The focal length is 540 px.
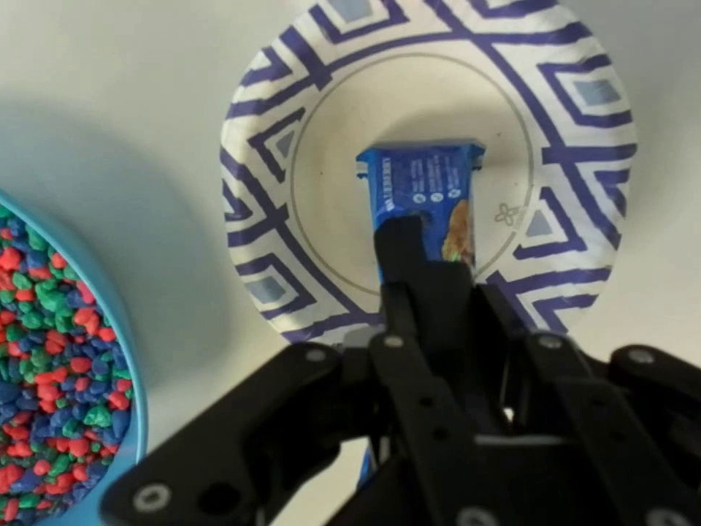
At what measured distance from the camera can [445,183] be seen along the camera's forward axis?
188 mm

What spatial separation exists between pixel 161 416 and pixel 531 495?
206 mm

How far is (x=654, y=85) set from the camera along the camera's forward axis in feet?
0.696

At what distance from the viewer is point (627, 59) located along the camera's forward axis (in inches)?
8.24

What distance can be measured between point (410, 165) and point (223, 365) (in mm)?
125

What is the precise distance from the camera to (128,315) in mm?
234

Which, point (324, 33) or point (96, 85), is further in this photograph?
point (96, 85)

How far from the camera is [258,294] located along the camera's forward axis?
0.676 ft

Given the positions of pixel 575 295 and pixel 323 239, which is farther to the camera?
pixel 323 239

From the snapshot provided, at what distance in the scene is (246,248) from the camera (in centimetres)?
20.2

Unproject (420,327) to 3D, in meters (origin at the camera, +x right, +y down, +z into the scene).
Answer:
(0.020, 0.019, 0.154)

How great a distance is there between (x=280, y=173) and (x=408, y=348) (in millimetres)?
108

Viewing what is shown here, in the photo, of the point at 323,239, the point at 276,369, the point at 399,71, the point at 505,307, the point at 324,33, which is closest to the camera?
the point at 276,369

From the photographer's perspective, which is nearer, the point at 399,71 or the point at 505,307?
the point at 505,307

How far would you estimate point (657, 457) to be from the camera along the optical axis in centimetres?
8.3

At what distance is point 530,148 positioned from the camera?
20.8 cm

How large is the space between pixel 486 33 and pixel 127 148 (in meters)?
0.143

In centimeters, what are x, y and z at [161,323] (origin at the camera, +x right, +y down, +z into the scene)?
(-8.4, 2.7, 23.5)

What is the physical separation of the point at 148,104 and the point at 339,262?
9.8 cm

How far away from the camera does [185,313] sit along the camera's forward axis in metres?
0.235

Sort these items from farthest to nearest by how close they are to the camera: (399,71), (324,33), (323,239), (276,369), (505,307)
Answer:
(323,239)
(399,71)
(324,33)
(505,307)
(276,369)

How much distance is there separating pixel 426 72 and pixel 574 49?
5.2 centimetres

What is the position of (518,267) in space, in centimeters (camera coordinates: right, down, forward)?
(6.7, 0.2, 21.6)
